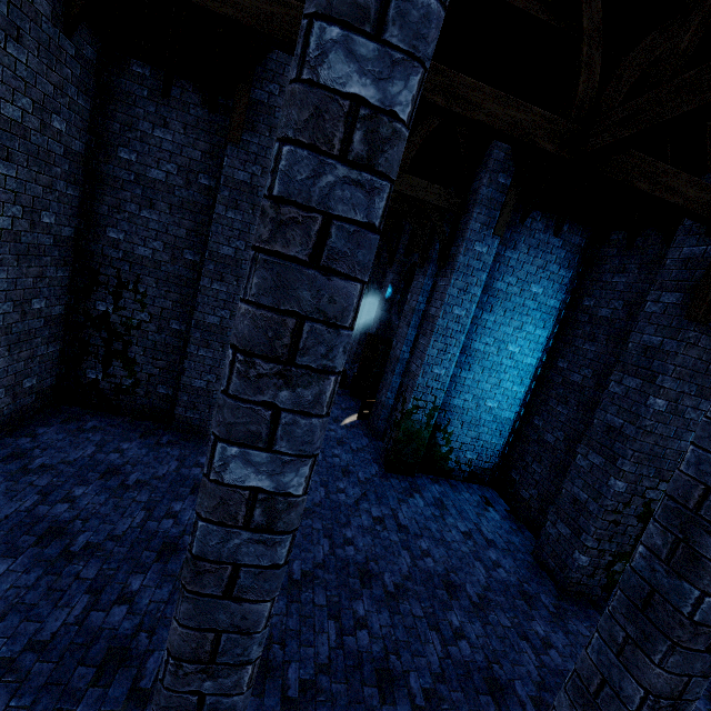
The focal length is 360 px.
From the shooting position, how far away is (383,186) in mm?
1385

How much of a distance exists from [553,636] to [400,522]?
2.96 metres

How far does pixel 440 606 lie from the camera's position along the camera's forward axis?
18.2 feet

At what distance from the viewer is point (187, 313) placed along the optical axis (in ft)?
25.7

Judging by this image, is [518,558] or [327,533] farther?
[518,558]

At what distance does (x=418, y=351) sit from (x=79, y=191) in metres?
7.85

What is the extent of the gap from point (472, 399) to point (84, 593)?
8233mm

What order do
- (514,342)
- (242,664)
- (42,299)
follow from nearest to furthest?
(242,664) → (42,299) → (514,342)

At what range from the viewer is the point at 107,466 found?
641 cm

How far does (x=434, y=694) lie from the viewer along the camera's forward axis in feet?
14.0

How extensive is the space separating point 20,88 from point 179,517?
6760 mm

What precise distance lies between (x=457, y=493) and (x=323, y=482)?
144 inches

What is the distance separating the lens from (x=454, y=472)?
9.75 m

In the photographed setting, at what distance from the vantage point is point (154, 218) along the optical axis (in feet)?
24.0

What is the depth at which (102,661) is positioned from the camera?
3.64 metres

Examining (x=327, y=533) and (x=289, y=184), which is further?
(x=327, y=533)

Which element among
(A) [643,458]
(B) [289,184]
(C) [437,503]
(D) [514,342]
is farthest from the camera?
(D) [514,342]

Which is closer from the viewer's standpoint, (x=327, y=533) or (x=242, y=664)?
(x=242, y=664)

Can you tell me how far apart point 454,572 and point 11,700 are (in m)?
5.84

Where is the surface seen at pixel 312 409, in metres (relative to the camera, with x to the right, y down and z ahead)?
(-0.19, 0.24, 1.55)

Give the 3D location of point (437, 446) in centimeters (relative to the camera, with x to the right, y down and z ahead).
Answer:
(218, 241, 948)

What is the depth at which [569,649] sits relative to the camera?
5.46 m

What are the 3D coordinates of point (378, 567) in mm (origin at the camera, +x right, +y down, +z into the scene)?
(381, 3542, 5949)
